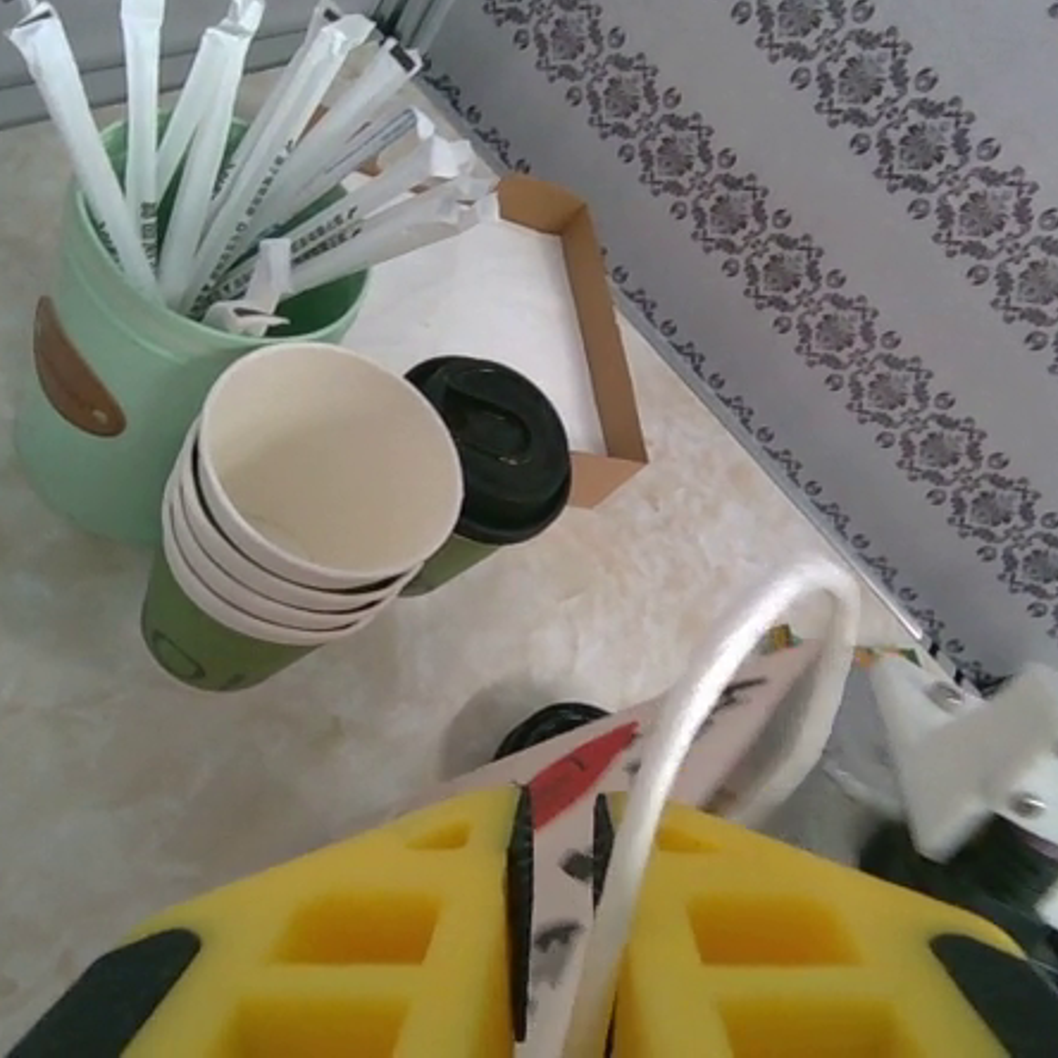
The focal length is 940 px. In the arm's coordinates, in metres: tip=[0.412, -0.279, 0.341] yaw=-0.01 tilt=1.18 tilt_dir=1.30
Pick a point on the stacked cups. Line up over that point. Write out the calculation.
Stacked cups: at (289, 523)
Where the gripper would land: below the picture
Offset right in the picture: about 0.012 m
Offset up in the picture: about 0.165 m
Picture right, in the arm's axes = (cos(yaw), sin(yaw)) = (cos(-0.01), sin(-0.01)) = (1.000, -0.010)
Picture up, in the arm's axes = (-sin(yaw), cos(yaw)) = (0.010, 1.000)
Move = offset right * picture right + offset up * picture up = 0.012 * (1.000, -0.010) + 0.165 * (0.010, 1.000) = (0.014, 0.165) m
New position = tip + move = (0.412, -0.279) + (0.014, 0.165) = (0.426, -0.114) m
Distance to move = sqrt(0.014^2 + 0.165^2) = 0.166 m
Already lined up (within 0.02 m)? 0.166 >= 0.02, so no
